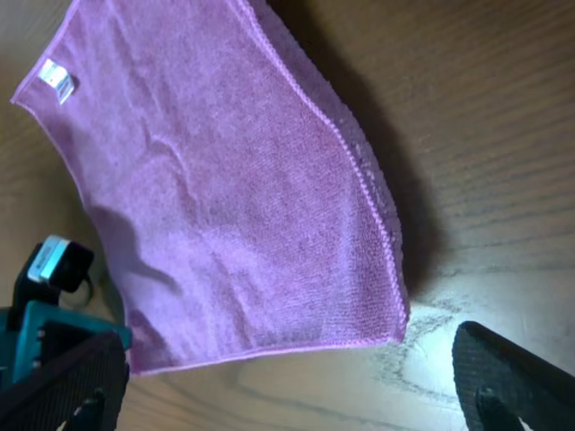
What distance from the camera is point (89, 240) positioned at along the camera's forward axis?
0.39 m

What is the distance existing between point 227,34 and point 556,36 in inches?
6.47

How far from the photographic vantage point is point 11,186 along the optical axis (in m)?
0.48

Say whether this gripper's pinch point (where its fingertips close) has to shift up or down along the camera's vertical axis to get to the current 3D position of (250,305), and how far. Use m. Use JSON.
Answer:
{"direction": "down", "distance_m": 0.026}

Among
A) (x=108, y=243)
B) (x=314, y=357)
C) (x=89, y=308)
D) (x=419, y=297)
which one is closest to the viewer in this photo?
(x=419, y=297)

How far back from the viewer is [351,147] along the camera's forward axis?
17.3 cm

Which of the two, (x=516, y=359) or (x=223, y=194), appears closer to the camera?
(x=516, y=359)

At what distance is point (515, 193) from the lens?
0.16 m

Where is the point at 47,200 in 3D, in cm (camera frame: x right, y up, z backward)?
(-26.9, 1.7, -42.8)

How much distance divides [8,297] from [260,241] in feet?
1.80

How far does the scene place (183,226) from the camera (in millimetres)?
285

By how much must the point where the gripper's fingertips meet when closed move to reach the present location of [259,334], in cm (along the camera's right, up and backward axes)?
(-1.7, -4.4, -16.2)

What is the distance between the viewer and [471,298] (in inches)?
7.10

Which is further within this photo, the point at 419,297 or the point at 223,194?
the point at 223,194

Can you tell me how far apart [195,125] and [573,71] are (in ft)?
0.66

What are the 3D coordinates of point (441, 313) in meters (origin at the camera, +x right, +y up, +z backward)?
(0.075, -0.048, -0.190)

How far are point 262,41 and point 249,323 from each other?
175mm

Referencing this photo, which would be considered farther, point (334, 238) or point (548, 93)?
point (334, 238)

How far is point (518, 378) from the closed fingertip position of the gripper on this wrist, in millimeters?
50

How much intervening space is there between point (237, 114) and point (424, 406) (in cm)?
19.5

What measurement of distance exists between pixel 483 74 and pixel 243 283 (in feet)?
0.59

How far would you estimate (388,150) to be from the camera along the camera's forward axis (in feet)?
0.62

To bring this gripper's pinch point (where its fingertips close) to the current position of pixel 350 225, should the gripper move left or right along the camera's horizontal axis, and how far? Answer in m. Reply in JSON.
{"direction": "right", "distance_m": 0.033}

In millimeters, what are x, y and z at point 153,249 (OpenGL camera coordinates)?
(-109, -28, -315)

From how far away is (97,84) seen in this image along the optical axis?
31.8 centimetres

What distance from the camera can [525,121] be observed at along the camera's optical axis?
6.05 inches

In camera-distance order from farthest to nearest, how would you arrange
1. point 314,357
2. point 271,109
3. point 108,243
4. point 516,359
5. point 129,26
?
point 108,243, point 129,26, point 314,357, point 271,109, point 516,359
